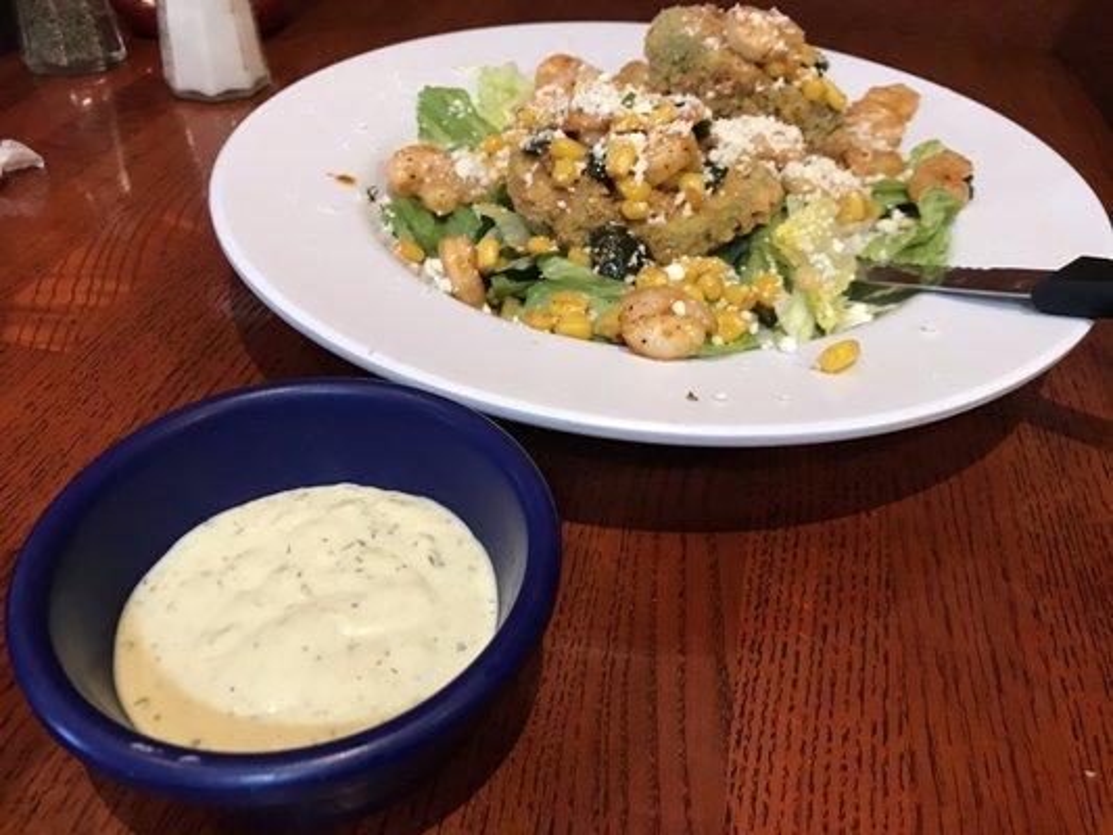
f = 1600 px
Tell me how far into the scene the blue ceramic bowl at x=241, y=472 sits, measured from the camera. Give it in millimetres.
319 millimetres

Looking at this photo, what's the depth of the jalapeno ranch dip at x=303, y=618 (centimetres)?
28.8 centimetres

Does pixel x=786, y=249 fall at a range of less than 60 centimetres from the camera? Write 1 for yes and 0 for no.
1

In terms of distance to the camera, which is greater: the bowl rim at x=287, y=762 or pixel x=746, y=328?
pixel x=746, y=328

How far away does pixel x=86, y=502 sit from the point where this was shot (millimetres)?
295 millimetres

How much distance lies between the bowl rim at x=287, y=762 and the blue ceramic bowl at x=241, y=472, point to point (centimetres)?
7.8 centimetres

